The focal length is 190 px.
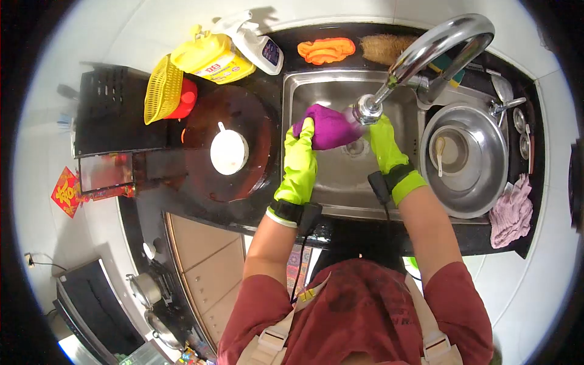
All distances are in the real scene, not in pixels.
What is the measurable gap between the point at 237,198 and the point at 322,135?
310 millimetres

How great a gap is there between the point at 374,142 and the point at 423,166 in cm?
19.6

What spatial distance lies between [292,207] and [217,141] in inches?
9.96

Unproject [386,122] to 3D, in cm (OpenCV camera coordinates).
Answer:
(20.1, -14.7, 37.7)

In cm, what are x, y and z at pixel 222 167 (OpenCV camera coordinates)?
(-19.3, -4.6, 44.2)

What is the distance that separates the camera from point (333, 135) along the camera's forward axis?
39.4 cm

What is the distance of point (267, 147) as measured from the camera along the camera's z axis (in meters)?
0.46

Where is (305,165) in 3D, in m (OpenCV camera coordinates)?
(0.012, -0.039, 0.362)

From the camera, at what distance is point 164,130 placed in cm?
60.6

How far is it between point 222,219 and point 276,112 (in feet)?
1.26

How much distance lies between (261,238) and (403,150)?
0.53m

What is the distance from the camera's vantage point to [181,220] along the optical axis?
1902 mm

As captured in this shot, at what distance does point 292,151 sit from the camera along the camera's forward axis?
37.1cm

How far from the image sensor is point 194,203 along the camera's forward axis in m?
0.61

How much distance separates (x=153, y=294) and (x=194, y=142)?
105.2 centimetres

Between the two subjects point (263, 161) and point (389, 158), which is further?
point (263, 161)

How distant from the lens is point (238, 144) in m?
0.41

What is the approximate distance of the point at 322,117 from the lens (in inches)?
14.83

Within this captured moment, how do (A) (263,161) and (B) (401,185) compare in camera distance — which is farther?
(A) (263,161)

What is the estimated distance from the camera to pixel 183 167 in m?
0.59

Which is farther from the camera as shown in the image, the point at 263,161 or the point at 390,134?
the point at 263,161
